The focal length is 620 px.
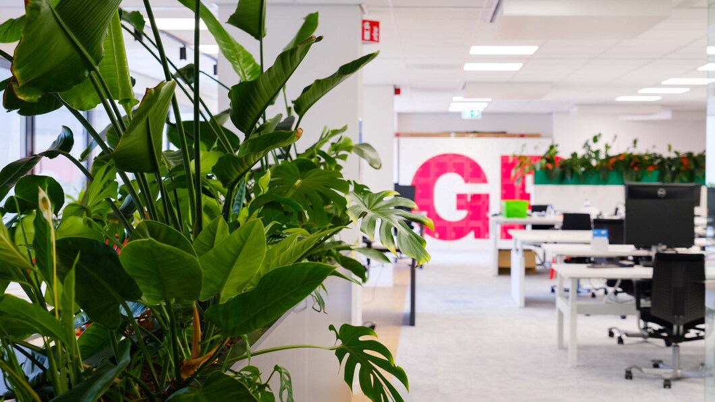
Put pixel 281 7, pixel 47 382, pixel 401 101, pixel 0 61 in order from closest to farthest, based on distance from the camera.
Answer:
pixel 47 382 < pixel 281 7 < pixel 0 61 < pixel 401 101

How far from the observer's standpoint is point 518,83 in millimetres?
9266

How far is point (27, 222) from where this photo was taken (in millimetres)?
1315

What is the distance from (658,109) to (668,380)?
8887 millimetres

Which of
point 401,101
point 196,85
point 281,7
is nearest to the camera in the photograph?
point 196,85

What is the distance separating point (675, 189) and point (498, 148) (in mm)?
8106

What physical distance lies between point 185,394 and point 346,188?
82cm

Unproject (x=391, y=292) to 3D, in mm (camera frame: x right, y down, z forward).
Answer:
(435, 1166, 7898)

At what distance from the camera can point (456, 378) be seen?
443 cm

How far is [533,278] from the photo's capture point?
29.2 feet

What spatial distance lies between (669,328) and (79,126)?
7703mm

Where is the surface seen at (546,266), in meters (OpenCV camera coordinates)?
(2.94, 1.02, 9.66)

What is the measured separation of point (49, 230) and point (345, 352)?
2.32ft

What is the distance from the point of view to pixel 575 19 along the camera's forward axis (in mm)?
4910

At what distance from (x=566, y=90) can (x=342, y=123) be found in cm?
624

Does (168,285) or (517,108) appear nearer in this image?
(168,285)

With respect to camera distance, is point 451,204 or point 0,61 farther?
point 451,204

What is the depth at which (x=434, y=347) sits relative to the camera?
5.29m

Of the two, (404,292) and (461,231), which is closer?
(404,292)

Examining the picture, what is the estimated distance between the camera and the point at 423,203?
1323 centimetres

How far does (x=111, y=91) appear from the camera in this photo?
4.16 feet

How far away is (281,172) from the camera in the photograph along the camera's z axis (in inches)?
66.1

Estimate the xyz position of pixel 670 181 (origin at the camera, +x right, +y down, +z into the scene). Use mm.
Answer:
(3981, -245, 7883)
